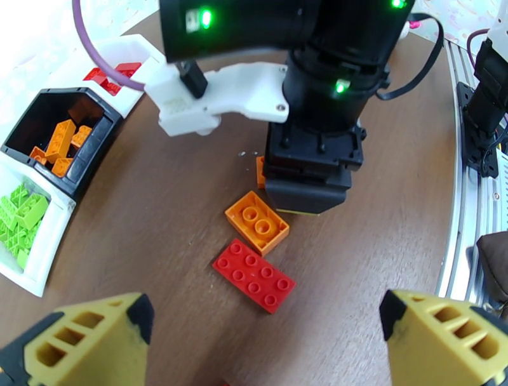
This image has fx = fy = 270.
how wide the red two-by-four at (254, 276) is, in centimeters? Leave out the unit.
3.2
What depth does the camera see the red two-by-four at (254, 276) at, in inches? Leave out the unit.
8.0
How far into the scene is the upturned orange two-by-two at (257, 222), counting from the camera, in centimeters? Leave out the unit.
22.5
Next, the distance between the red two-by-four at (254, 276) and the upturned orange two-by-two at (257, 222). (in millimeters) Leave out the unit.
46
